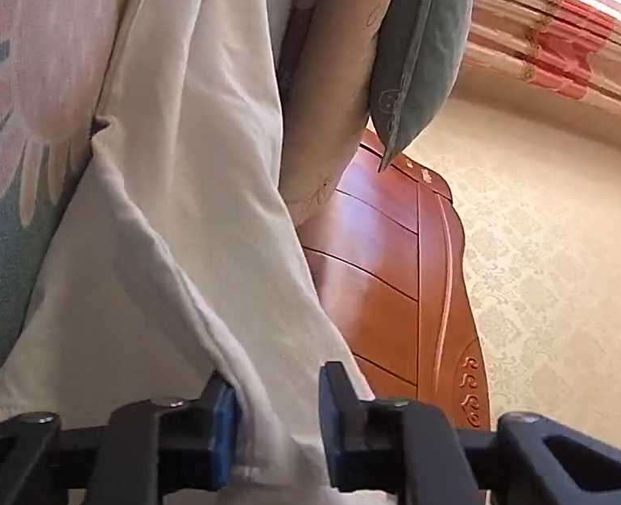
> Depth-wise, which is further back, the surface at (526, 54) or the headboard at (395, 271)?
surface at (526, 54)
> I need to know: is the surface at (572, 55) nearer the camera than the surface at (364, 238) is? (yes/no)
No.
> depth check: the surface at (481, 44) beyond the surface at (373, 215)? (yes/no)
Yes.
